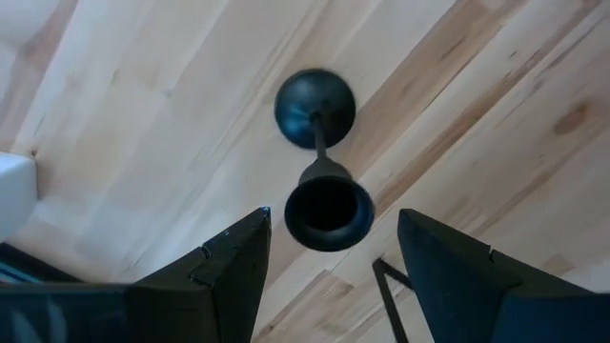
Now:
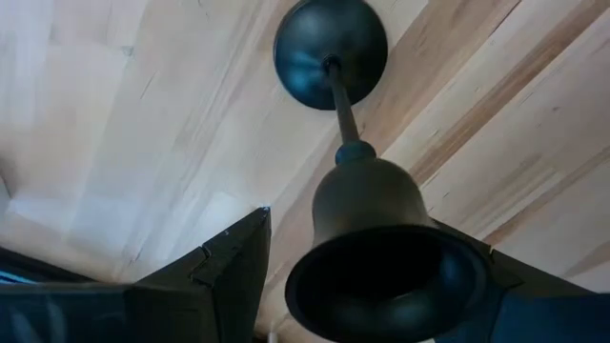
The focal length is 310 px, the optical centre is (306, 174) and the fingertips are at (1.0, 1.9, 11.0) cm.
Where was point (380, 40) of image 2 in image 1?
[351, 103]
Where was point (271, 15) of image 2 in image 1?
[275, 80]
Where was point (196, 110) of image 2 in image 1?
[211, 142]
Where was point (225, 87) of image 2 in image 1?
[236, 126]
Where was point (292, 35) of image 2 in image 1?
[289, 94]
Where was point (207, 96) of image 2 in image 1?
[220, 132]
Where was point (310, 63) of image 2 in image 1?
[300, 115]
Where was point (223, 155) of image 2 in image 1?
[225, 179]
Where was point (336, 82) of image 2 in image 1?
[318, 129]
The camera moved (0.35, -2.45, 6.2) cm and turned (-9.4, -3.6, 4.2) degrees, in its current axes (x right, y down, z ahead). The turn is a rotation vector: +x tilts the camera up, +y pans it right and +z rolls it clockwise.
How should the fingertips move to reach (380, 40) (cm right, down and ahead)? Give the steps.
In image 1: (351, 103)
Lens distortion: small, but the shift is too small to rely on once the turn is undone
Estimated depth ≈ 18.0 cm
Right of the camera = (x - centre x) · depth / focal length = (380 - 306) · 18.0 / 310 = 4.3 cm
Down from the camera = (y - centre y) · depth / focal length = (40 - 174) · 18.0 / 310 = -7.8 cm
Offset = (right, down, depth) - fingertips = (4.3, -7.8, 18.0) - (1.0, 1.9, 11.0) = (3.3, -9.7, 7.0) cm
Would closing now pinch that exact spot? no
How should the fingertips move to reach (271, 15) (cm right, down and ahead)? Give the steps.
In image 1: (275, 80)
Lens distortion: small
Corrected for the turn = (275, 80) rotated by (9.4, 3.6, -4.2) degrees = (284, 24)
Parallax in x = 284 - 271 = 13 px
Pixels from centre = 284 - 306 = -22 px
Depth = (focal length · move right - pixels from centre · move ahead) / parallax = (310 · 0.35 - (-22) · 6.2) / 13 = (108.5 - (-136.4)) / 13 = 244.9 / 13 = 18.8 cm
Right of the camera = (x - centre x) · depth / focal length = (271 - 306) · 18.8 / 310 = -2.1 cm
Down from the camera = (y - centre y) · depth / focal length = (15 - 174) · 18.8 / 310 = -9.6 cm
Offset = (right, down, depth) - fingertips = (-2.1, -9.6, 18.8) - (1.0, 1.9, 11.0) = (-3.1, -11.5, 7.8) cm
Would closing now pinch that exact spot? no
